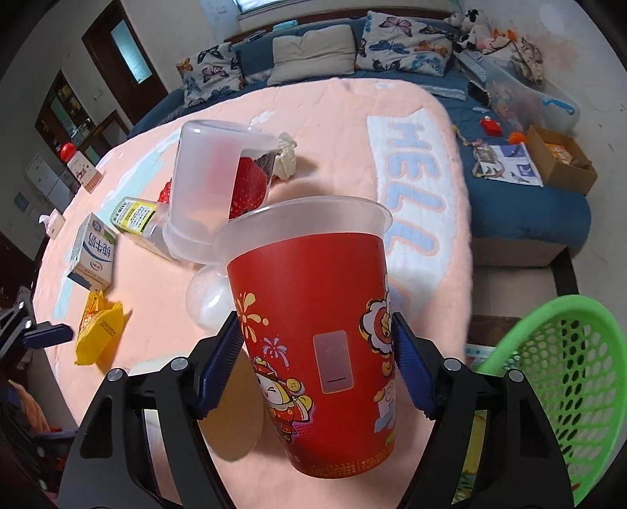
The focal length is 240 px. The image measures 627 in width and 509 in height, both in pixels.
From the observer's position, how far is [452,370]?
0.07 metres

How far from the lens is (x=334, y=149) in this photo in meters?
0.26

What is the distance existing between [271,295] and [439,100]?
45.42 inches

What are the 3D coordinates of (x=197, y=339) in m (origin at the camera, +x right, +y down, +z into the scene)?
(-0.099, 0.072, 0.176)

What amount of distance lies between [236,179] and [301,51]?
1.71 metres

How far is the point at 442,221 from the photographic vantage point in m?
0.18

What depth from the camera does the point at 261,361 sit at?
83mm

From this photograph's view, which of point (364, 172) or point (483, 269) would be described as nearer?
point (364, 172)

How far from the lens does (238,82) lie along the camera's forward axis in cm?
145.6

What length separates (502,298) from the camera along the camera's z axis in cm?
67.9

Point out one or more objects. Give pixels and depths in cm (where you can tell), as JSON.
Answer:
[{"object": "green mesh basket", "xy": [557, 376]}, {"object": "pink cloth", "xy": [333, 129], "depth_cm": 28.3}, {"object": "milk carton", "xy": [92, 255]}, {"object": "upturned clear tub", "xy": [220, 188]}, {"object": "yellow wrapper", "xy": [98, 333]}, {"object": "red printed cup", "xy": [314, 333], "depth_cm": 7.8}]

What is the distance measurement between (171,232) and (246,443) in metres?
0.15

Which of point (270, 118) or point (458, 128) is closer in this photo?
point (270, 118)

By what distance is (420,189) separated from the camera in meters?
0.21

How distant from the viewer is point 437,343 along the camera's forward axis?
138 mm

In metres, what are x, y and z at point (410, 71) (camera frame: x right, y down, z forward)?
(0.564, -1.072, 1.049)

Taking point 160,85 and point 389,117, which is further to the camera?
point 160,85

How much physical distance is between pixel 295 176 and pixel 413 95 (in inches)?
10.08
